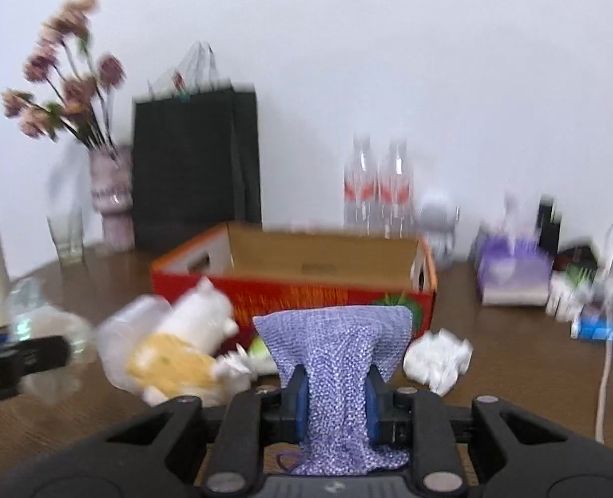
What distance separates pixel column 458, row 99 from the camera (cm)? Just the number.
61.4

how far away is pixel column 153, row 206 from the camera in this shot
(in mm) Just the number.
703

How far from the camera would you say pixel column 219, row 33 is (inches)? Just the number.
27.0

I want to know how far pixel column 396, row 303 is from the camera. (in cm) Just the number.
35.3

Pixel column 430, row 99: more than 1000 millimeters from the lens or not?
No.

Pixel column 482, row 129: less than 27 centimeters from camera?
No.

